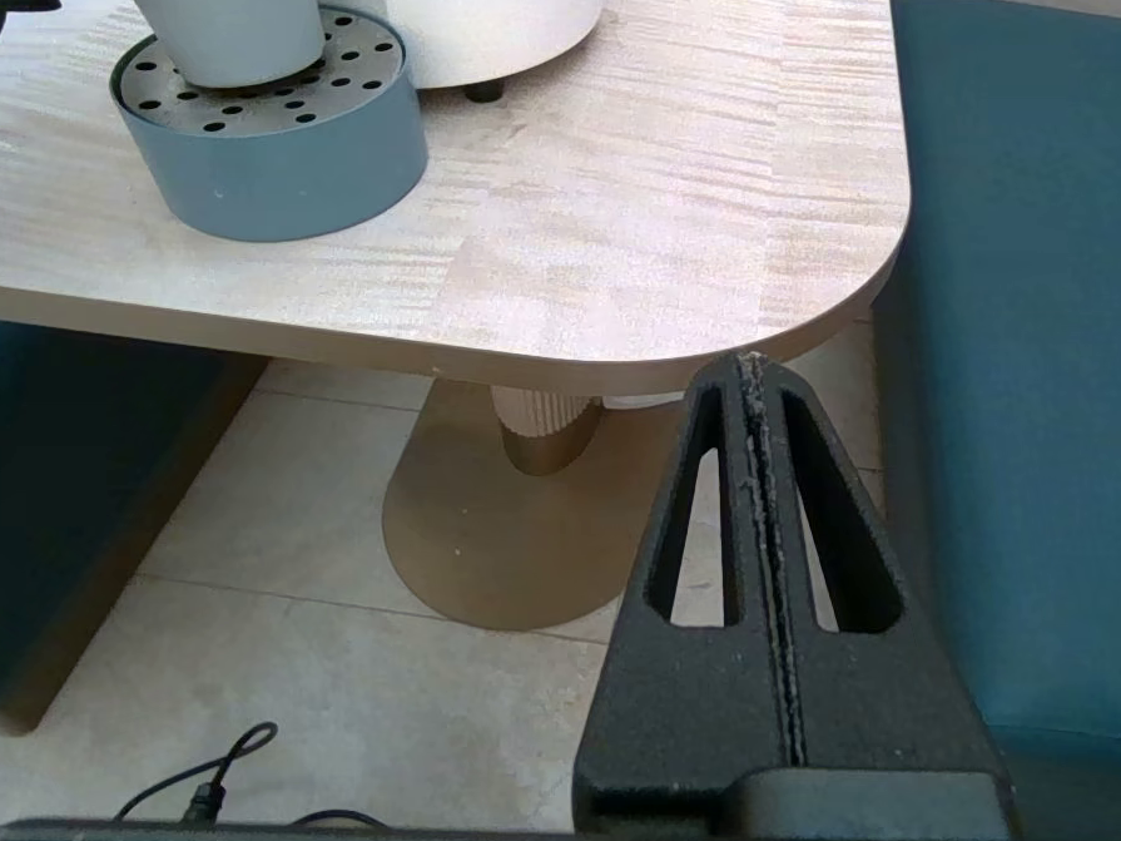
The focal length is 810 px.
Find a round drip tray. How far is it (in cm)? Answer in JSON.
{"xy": [286, 157], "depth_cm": 31.5}
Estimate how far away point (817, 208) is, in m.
0.35
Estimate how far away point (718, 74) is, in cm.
42.6
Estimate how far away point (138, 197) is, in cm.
34.8
